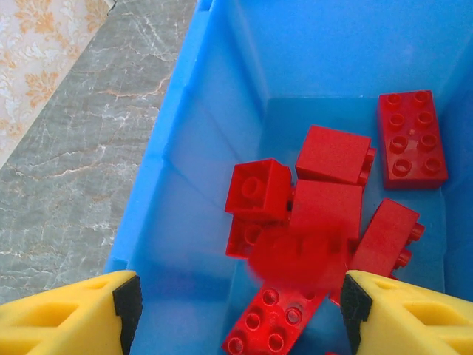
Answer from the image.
The physical length of the red lego at pixel x=412, y=158 comes to roughly 6.5cm.
The direct distance between the bright blue bin at pixel x=268, y=68 and the red lego at pixel x=412, y=158 works out to 11.2cm.
